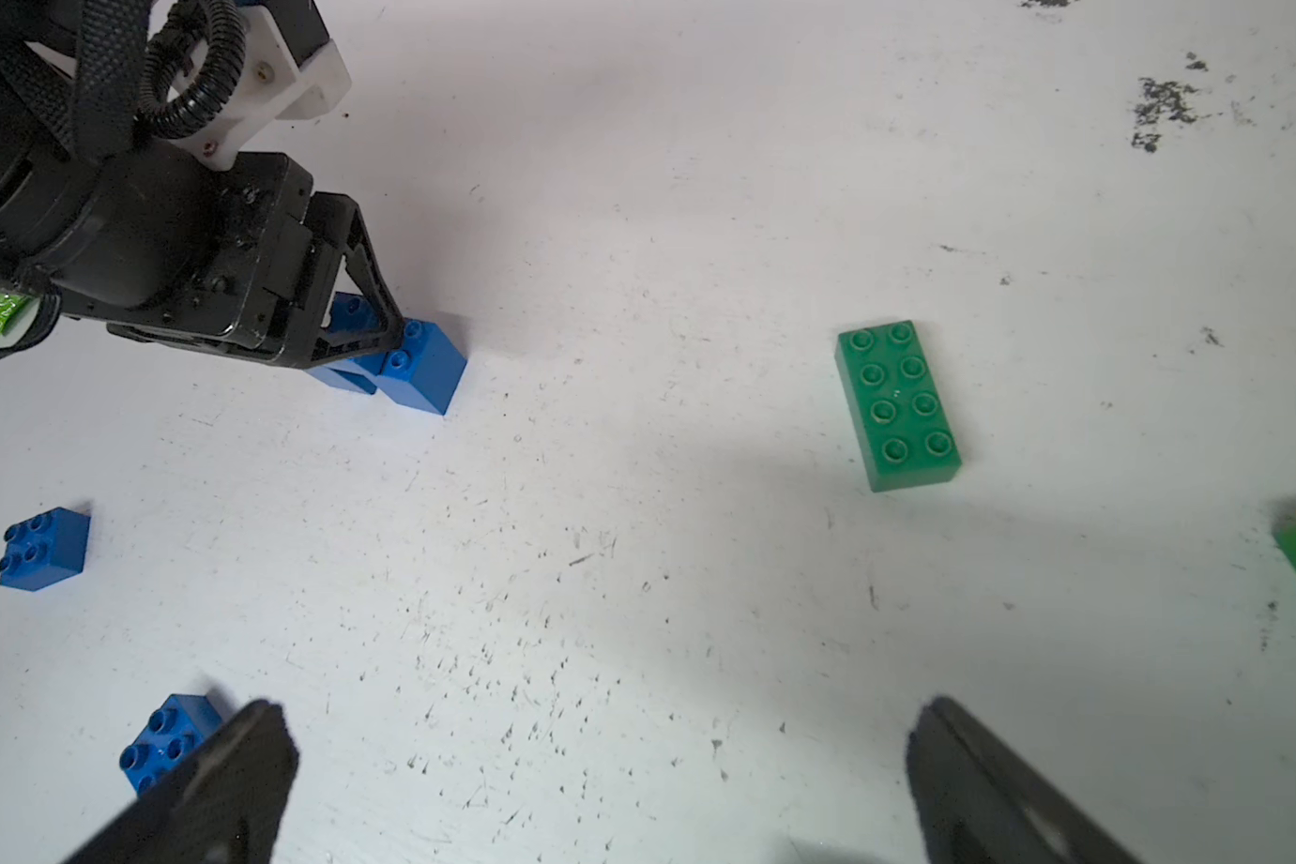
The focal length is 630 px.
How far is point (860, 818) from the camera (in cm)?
22.1
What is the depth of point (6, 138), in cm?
16.7
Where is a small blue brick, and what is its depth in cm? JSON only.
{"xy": [44, 544], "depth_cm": 33.7}
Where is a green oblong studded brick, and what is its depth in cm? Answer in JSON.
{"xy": [889, 384], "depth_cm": 26.6}
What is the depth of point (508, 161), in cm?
41.0
